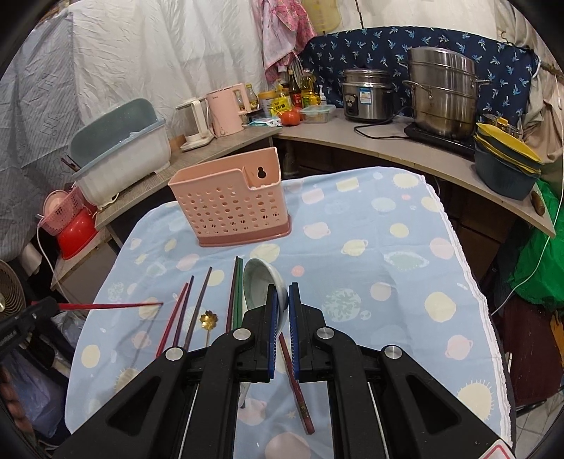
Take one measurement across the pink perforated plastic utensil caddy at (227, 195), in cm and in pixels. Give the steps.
Actual span ~ 15.9 cm
Edges: (220, 158), (238, 244)
Span in the image = sqrt((238 - 220)**2 + (244 - 158)**2) = 88 px
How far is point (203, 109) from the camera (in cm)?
76.0
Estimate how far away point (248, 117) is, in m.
1.01
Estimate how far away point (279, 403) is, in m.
0.19
